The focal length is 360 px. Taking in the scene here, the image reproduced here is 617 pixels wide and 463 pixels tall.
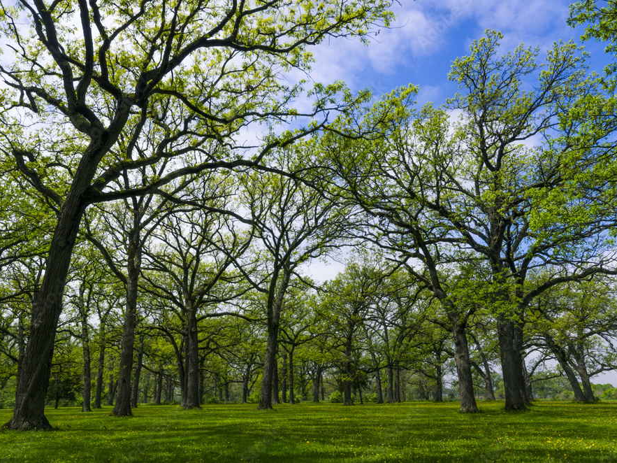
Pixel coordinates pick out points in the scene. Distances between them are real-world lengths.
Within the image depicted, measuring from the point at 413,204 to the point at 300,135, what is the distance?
10.2 meters

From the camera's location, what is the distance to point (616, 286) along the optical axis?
120 feet

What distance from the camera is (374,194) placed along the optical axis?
21.3 metres

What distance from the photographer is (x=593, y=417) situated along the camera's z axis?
56.6 ft

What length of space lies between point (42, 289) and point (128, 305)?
10083mm

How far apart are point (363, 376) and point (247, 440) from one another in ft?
103

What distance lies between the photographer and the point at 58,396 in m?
40.9

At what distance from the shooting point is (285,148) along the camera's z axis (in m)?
14.5

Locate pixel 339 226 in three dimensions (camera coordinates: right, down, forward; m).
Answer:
(1.92, -0.33, 22.66)

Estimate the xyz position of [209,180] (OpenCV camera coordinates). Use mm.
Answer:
(-6768, -3527, 24540)

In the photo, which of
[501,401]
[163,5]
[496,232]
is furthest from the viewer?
[501,401]

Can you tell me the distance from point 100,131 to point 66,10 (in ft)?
14.8

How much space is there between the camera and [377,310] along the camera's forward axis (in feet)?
93.1

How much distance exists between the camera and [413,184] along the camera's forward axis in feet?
71.8

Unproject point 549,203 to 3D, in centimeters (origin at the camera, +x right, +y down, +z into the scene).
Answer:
(1069, -123, 1633)

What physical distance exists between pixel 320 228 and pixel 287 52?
42.3ft

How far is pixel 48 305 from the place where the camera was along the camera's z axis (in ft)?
34.3

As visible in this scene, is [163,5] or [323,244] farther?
[323,244]

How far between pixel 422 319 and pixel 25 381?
19.5 meters

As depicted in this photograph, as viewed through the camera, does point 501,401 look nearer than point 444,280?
No

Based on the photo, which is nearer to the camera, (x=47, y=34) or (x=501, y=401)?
(x=47, y=34)

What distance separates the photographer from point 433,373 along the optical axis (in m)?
56.2

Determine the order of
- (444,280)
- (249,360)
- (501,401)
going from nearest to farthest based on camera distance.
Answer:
(444,280) < (501,401) < (249,360)
